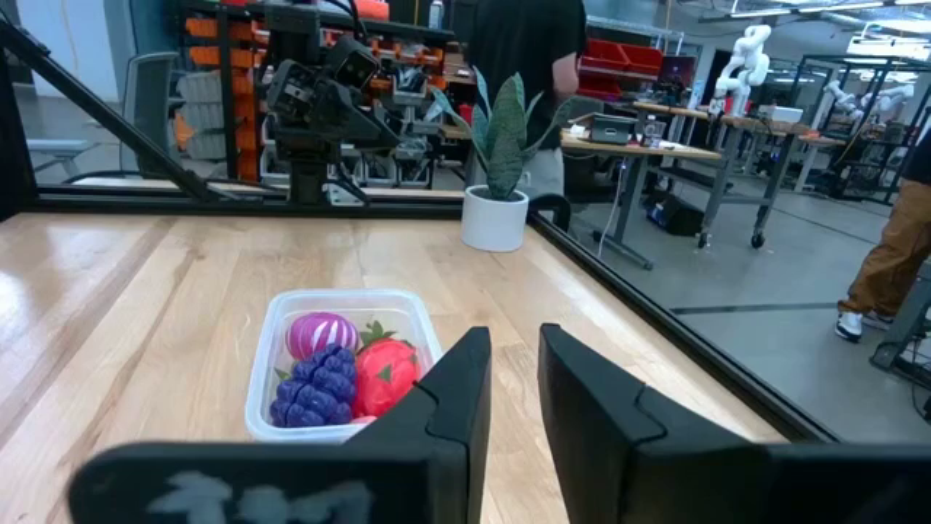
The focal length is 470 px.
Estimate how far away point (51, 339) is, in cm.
37.7
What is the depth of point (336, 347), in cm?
31.1
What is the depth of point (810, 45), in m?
5.361
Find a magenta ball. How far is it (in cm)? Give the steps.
Position in the image: (317, 329)
Opposite edges: (287, 340), (354, 327)
Size in pixels = sqrt((354 - 287)^2 + (340 - 327)^2) = 68 px
True size: about 5.0 cm
Depth = focal length * true size / size in pixels = 470 * 5.0 / 68 = 34.6 cm
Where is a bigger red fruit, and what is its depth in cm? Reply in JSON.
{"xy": [386, 361], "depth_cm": 32.4}
